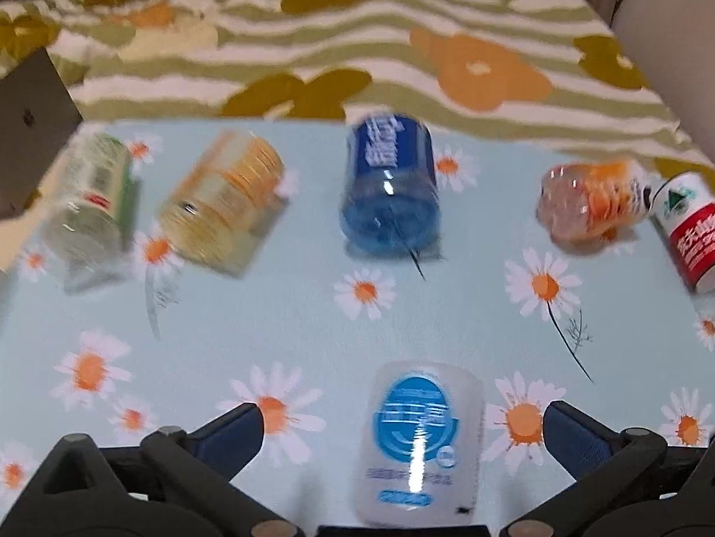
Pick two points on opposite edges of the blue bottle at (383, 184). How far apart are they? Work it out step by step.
Real size ~ 5.6 cm
Opposite edges: (346, 184), (435, 184)
Apparent size = 435 - 346 = 89 px
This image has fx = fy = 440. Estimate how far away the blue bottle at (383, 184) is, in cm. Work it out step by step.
Distance from the camera = focal length * real size / apparent size = 440 * 5.6 / 89 = 27.7 cm
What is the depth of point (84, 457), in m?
0.072
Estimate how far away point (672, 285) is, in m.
0.318
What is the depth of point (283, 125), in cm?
35.6
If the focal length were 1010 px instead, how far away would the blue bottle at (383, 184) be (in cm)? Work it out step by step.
Distance from the camera = focal length * real size / apparent size = 1010 * 5.6 / 89 = 63.6 cm
